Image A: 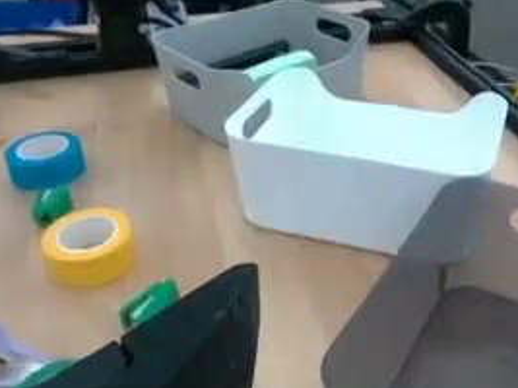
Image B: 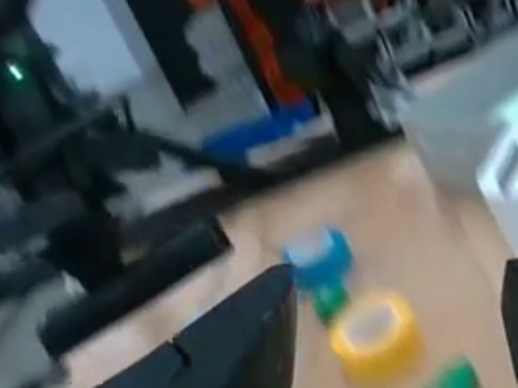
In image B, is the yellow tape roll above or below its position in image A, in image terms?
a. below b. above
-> a. below
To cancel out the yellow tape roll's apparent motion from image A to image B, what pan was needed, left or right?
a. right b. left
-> a. right
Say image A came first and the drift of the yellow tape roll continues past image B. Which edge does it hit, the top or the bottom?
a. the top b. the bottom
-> b. the bottom
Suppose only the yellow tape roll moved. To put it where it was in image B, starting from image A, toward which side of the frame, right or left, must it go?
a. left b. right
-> b. right
